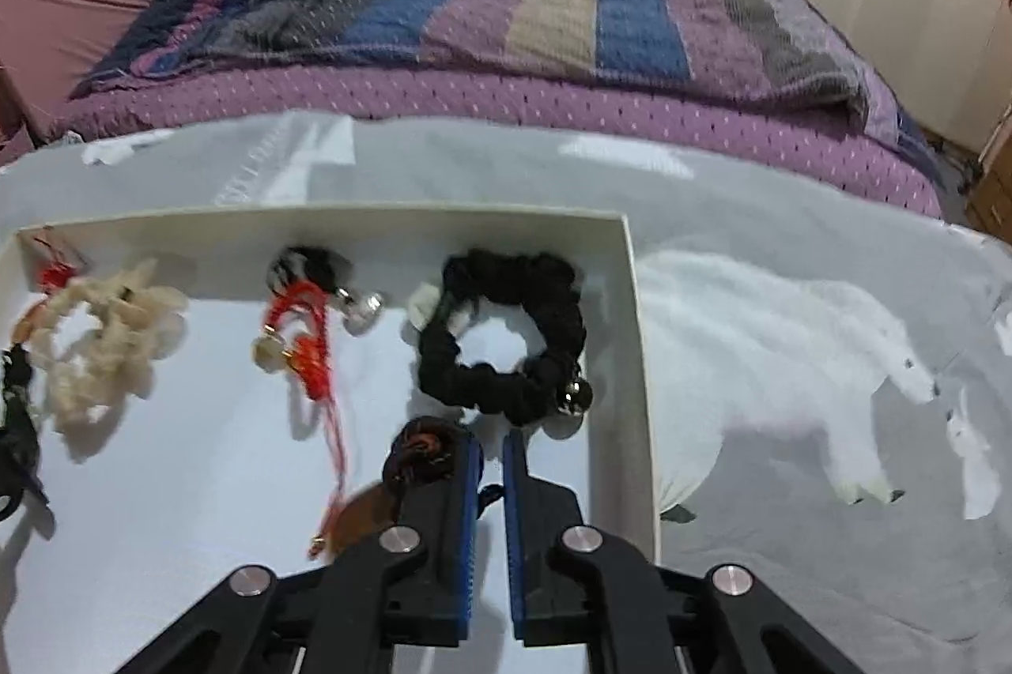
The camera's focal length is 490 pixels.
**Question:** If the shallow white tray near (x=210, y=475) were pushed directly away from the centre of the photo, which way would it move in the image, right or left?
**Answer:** Left.

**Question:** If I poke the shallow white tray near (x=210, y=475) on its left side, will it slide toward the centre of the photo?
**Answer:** Yes.

